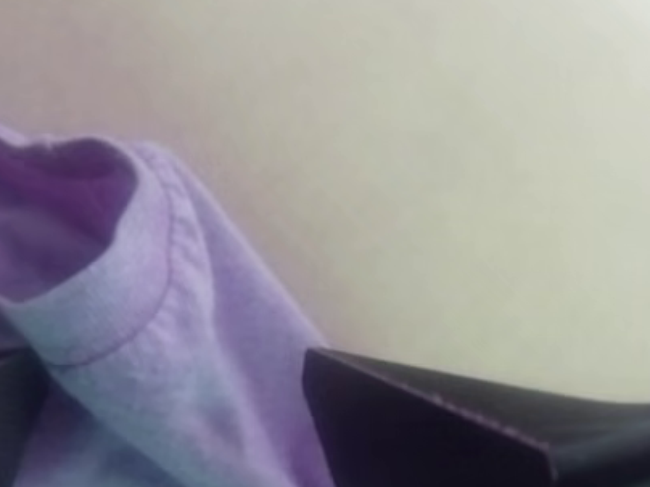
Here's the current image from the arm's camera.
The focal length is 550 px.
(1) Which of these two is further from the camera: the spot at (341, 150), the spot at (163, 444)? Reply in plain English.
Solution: I think the spot at (341, 150).
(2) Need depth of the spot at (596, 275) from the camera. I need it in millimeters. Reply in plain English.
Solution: 213 mm, roughly.
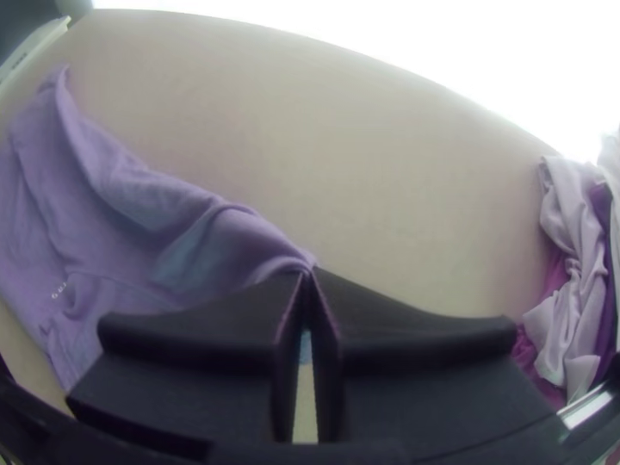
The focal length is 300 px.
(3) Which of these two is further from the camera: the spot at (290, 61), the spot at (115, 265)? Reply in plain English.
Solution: I think the spot at (290, 61).
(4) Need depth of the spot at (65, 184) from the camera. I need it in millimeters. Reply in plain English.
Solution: 240 mm, roughly.
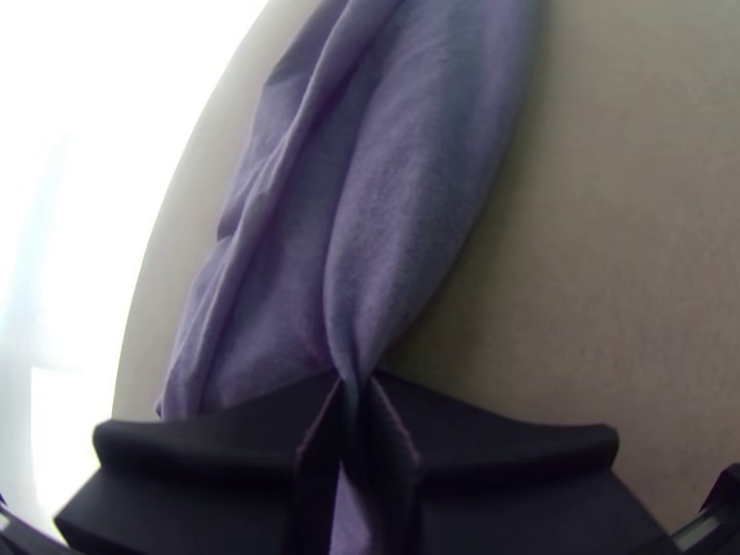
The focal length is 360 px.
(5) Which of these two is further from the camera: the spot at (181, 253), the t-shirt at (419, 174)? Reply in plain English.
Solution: I think the spot at (181, 253).
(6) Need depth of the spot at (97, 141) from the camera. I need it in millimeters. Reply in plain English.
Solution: 370 mm, roughly.
